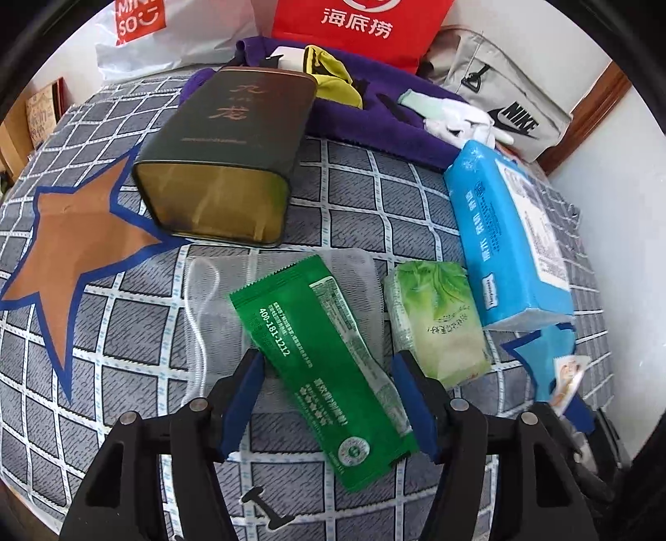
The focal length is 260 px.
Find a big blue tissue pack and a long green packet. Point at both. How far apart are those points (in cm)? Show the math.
Big blue tissue pack: pixel (508, 237), depth ≈ 13.9 cm
Long green packet: pixel (300, 316), depth ≈ 12.6 cm
Offset across the image ≈ 14.3 cm
Depth offset = 13.9 − 12.6 = 1.3 cm
Total distance = √(offset across the image² + depth offset²) = √(14.3² + 1.3²) = 14.4 cm
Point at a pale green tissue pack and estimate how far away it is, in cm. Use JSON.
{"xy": [441, 325], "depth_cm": 13.2}
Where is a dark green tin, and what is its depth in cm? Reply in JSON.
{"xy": [225, 154], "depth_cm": 8.9}
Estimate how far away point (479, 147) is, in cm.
16.8
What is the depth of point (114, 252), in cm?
11.8
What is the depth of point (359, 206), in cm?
17.7
